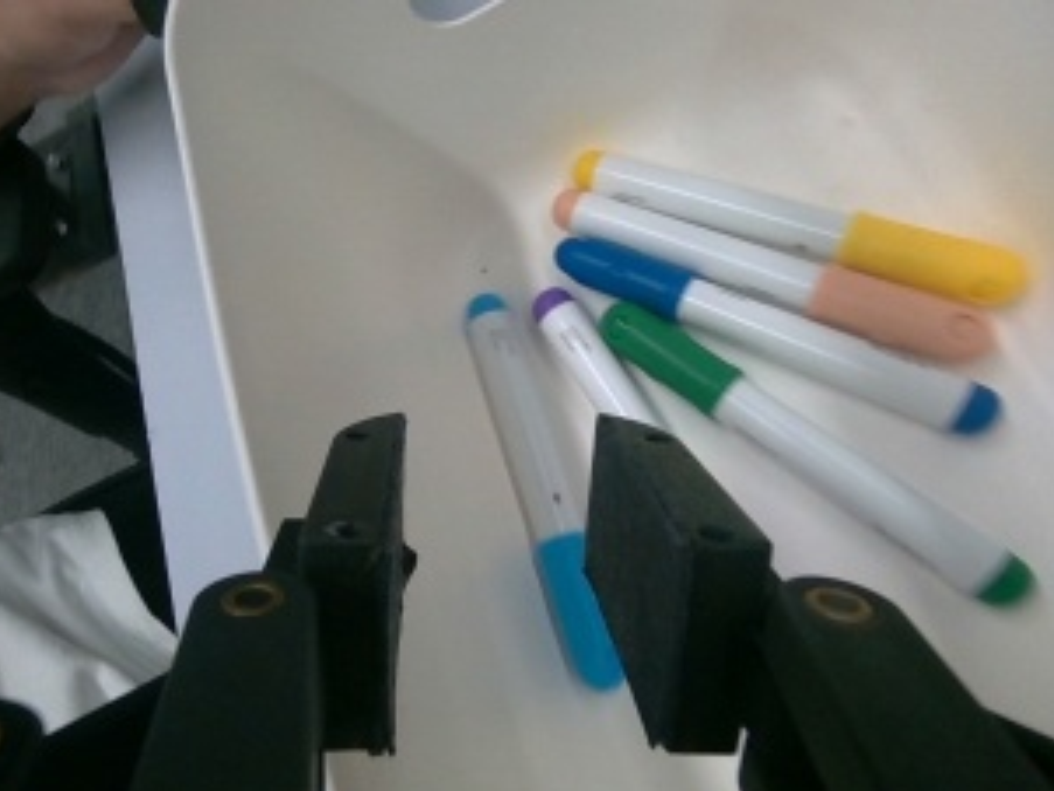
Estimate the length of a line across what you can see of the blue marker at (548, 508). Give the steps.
True size: about 13.0 cm
Endpoints: (485, 294), (601, 687)
Size in the image = sqrt((601 - 485)^2 + (687 - 294)^2) = 410 px
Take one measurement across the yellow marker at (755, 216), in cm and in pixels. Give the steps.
True size: about 13.3 cm
Endpoints: (577, 172), (1025, 284)
Size in the image = sqrt((1025 - 577)^2 + (284 - 172)^2) = 462 px
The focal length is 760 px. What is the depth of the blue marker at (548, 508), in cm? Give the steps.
Distance = focal length * true size / size in the image = 760 * 13.0 / 410 = 24.1 cm
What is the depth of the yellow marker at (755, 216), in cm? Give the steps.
Distance = focal length * true size / size in the image = 760 * 13.3 / 462 = 21.9 cm
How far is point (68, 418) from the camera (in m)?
0.544
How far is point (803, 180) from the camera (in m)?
0.242
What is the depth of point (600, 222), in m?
0.249
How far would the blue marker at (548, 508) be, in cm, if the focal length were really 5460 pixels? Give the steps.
Distance = focal length * true size / size in the image = 5460 * 13.0 / 410 = 173.1 cm
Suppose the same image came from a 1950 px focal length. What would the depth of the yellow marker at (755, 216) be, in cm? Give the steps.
Distance = focal length * true size / size in the image = 1950 * 13.3 / 462 = 56.1 cm
